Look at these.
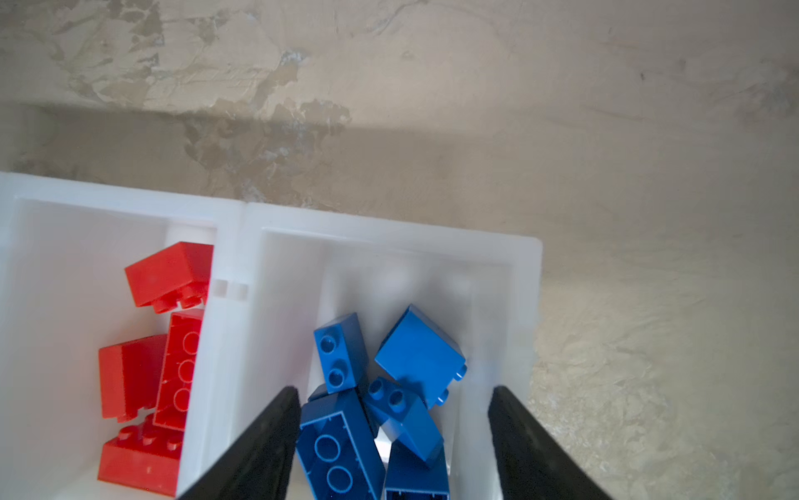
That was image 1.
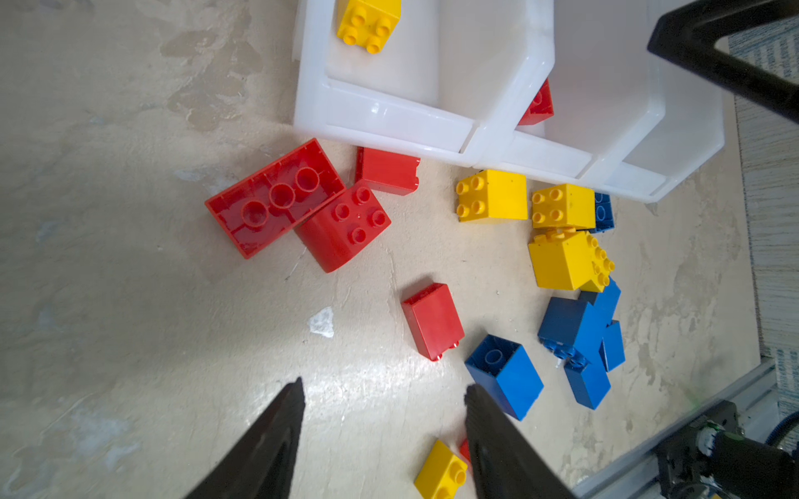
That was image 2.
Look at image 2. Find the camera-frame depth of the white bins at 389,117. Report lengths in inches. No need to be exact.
6
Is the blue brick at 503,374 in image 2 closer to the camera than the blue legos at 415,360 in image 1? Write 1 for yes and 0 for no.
0
